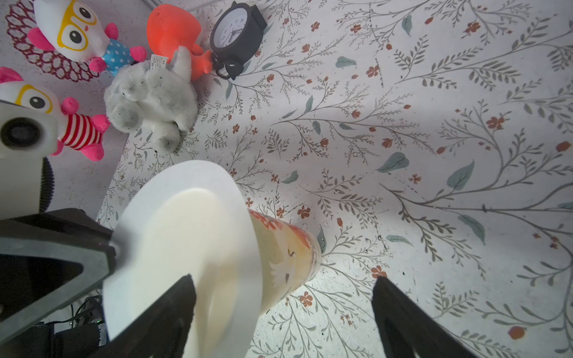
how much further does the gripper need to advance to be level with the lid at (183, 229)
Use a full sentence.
The approach depth from the fingertips to the lid at (183, 229) is about 3.5 cm.

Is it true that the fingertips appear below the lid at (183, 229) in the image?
Yep.

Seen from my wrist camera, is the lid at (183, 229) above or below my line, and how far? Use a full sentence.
In the tool frame, the up-or-down offset from the tool line to the lid at (183, 229) is 0.4 cm up.

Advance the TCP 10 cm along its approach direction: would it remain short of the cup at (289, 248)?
nope

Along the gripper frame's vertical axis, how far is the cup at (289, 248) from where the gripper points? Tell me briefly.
It's 3.0 cm down.

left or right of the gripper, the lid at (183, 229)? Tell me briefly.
The lid at (183, 229) lies to the gripper's left.

